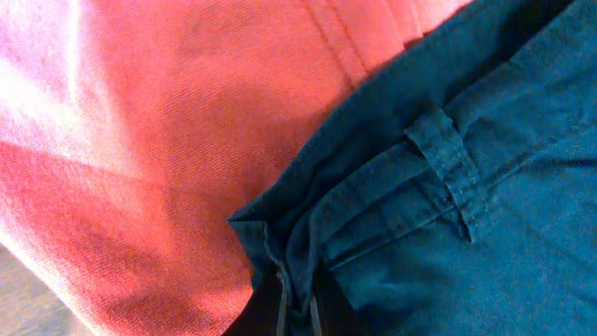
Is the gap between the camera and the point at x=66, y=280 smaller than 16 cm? yep
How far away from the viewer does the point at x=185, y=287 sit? approx. 9.7 cm
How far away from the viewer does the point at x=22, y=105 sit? approx. 8.8 cm
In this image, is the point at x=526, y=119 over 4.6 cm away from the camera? yep
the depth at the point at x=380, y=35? approx. 9.4 cm
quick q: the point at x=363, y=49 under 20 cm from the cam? yep
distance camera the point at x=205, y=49 approx. 9.1 cm
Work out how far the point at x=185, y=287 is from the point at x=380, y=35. approx. 10.1 cm
